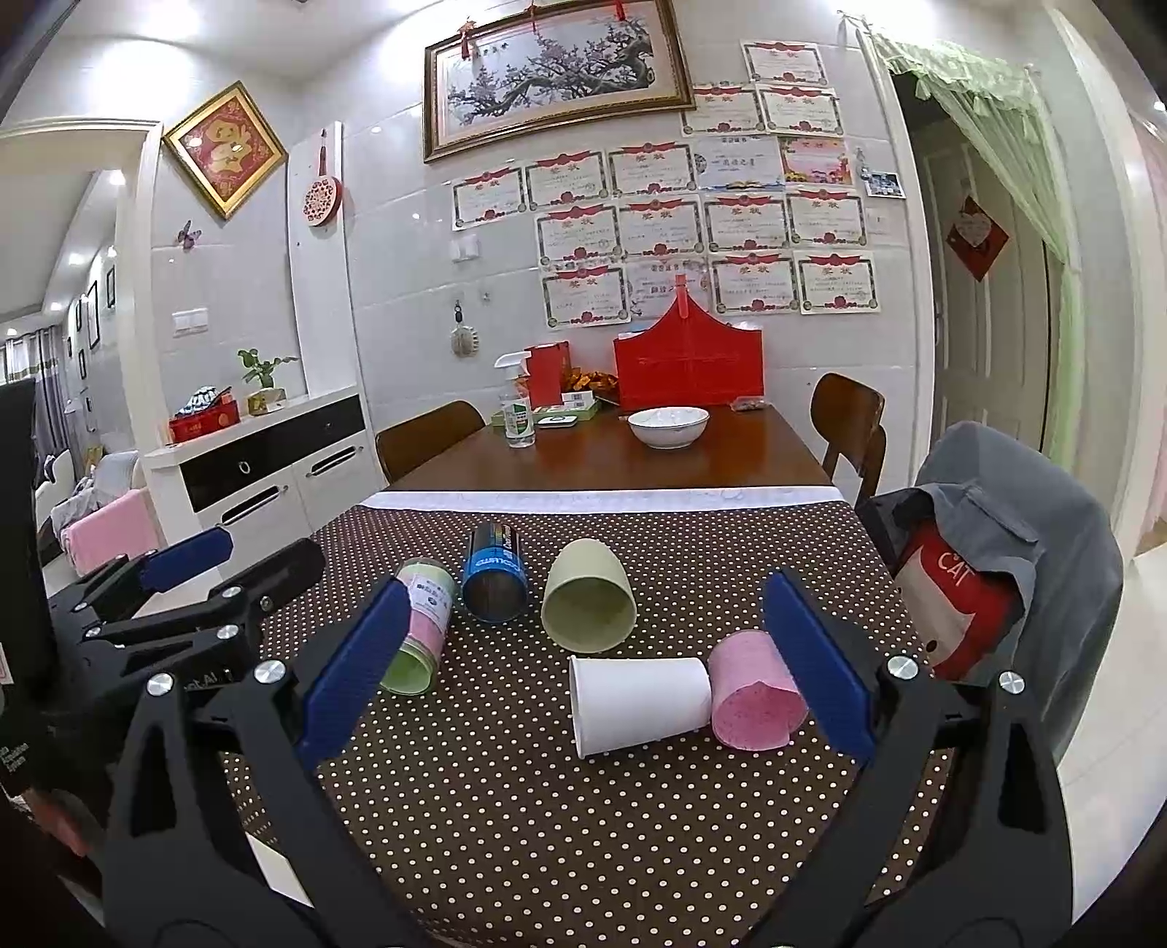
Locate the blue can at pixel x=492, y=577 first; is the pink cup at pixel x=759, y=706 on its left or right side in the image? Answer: right
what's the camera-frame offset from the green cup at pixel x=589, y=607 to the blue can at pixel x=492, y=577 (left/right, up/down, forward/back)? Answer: 9.3 centimetres left, 1.9 centimetres up and 2.4 centimetres forward
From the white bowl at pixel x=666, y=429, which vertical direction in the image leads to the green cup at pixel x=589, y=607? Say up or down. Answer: down
